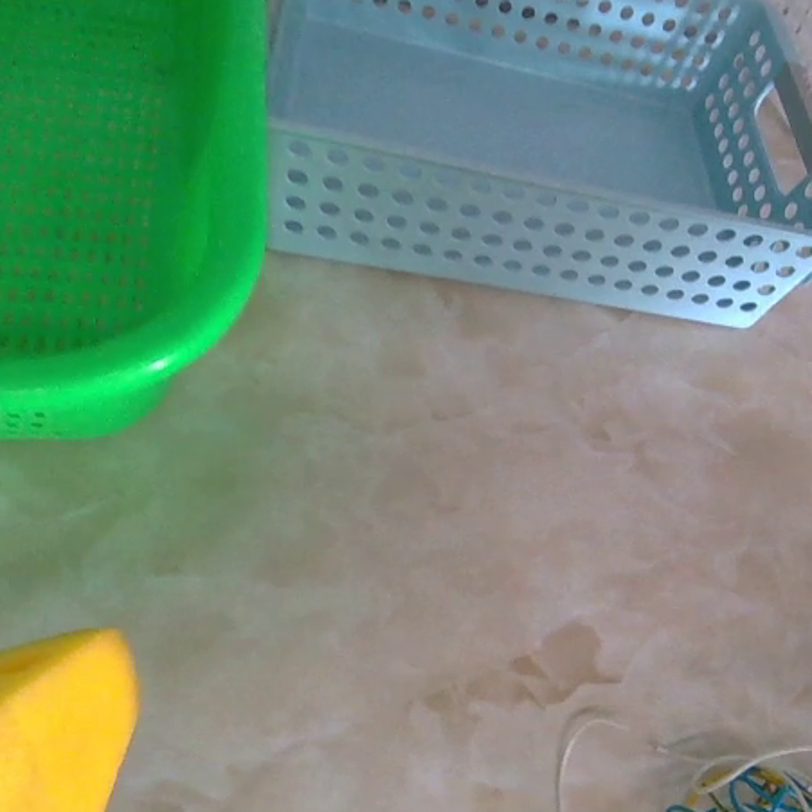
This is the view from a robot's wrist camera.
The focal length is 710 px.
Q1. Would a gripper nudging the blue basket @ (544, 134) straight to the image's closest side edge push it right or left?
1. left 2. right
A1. 2.

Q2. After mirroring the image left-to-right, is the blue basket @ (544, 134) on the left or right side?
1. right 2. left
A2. 2.

